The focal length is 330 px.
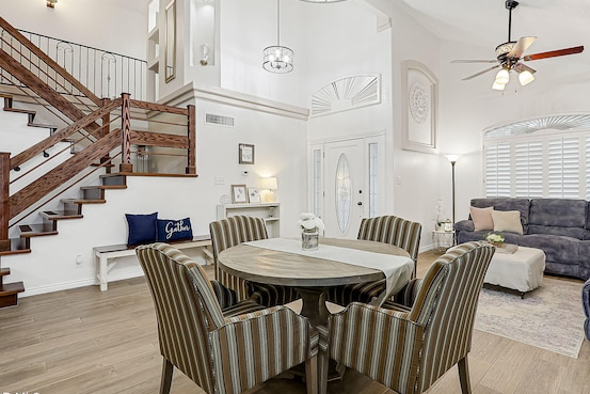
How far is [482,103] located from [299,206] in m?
4.02

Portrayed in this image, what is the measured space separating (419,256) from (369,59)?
3.66 meters

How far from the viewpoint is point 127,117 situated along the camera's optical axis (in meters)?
4.68

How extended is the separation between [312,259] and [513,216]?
174 inches

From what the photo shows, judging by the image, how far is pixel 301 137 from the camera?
6.70 meters

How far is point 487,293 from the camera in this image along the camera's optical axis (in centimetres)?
372

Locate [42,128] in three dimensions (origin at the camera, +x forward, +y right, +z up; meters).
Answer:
(4.77, -3.57, 0.97)

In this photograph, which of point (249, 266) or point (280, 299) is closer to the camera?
point (249, 266)

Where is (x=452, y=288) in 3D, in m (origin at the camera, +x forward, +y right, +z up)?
(1.38, 0.67, -0.39)

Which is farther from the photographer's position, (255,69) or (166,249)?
(255,69)

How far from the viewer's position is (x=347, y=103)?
249 inches

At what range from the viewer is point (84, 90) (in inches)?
203

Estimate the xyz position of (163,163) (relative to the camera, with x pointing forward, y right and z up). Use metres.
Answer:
(6.36, -2.50, 0.64)

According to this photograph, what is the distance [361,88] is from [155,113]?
3.97m

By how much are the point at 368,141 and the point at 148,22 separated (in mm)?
5273

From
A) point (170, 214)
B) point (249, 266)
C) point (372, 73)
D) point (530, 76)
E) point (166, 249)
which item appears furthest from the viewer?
point (372, 73)

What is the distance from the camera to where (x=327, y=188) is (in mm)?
6797

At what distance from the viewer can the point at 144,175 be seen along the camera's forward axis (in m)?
4.70

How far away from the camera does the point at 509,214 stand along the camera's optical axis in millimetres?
5071

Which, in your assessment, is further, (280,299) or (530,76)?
(530,76)

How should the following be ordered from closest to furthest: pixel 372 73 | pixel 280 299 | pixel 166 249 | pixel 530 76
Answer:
pixel 166 249, pixel 280 299, pixel 530 76, pixel 372 73

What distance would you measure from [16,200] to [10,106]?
1.71m

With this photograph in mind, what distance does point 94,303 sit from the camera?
3.59m
